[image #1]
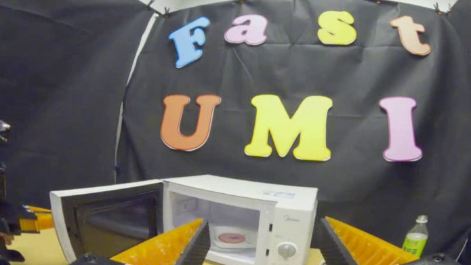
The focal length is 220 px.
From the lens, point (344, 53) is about 81.9 centimetres away.
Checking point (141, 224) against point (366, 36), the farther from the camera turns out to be point (366, 36).
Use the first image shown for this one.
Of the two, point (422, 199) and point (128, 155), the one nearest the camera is point (422, 199).
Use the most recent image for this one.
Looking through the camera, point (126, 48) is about 116.0 centimetres away.
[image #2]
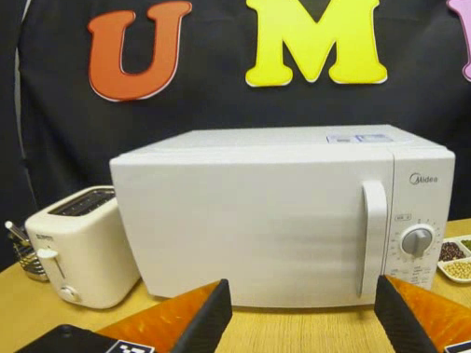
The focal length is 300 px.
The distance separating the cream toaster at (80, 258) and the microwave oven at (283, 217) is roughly 27.3 centimetres.
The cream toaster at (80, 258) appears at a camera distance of 34.5 centimetres.
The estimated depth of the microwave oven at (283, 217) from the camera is 30.7 centimetres.
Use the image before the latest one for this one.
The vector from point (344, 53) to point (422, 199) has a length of 78.2 centimetres.
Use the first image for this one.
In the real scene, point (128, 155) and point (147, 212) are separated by 59.5 centimetres, point to point.
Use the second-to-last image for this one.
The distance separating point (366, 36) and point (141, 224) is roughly 121.8 centimetres.
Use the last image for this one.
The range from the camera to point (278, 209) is 30.5 centimetres.
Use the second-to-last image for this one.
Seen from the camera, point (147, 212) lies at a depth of 53.8 centimetres.
